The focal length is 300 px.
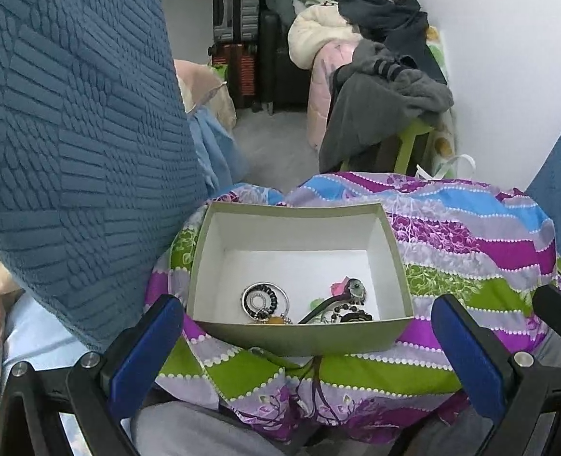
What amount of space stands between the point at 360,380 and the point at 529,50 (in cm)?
89.2

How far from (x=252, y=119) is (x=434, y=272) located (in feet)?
4.898

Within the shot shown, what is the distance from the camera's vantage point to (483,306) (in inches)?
15.70

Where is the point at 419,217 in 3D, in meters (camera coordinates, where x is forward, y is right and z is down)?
(0.523, 0.264, -0.017)

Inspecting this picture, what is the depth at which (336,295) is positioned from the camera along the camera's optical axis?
417 millimetres

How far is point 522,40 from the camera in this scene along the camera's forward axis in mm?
492

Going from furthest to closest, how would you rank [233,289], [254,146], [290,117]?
[290,117] → [254,146] → [233,289]

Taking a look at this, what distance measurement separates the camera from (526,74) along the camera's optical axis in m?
0.520

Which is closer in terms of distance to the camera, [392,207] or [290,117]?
[392,207]

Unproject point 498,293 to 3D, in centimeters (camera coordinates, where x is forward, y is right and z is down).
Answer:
(40.4, 37.2, 12.2)

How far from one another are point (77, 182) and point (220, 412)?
255 millimetres

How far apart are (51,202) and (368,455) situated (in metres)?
0.802

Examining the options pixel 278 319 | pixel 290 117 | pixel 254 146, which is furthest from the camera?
pixel 290 117

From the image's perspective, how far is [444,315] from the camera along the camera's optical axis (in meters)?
0.096

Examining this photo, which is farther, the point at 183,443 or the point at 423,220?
the point at 423,220

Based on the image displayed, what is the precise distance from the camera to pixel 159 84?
1.070 ft

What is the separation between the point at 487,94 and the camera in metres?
0.714

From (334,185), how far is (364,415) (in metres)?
0.440

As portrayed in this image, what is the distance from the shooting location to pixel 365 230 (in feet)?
1.445

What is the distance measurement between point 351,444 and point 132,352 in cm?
74.9

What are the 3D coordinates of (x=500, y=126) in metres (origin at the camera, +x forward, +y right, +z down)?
(0.687, 0.671, -0.305)

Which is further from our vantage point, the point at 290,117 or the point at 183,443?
the point at 290,117

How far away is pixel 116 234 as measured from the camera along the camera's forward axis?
247 mm
